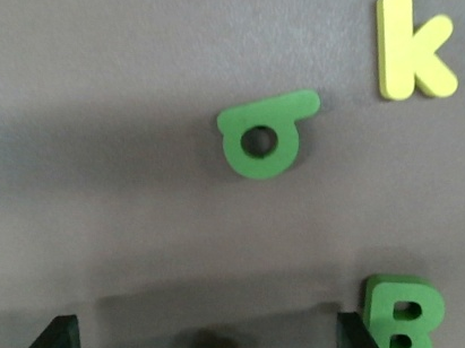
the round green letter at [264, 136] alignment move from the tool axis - right by 1.9 centimeters; up by 7.0 centimeters
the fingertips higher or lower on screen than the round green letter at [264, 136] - lower
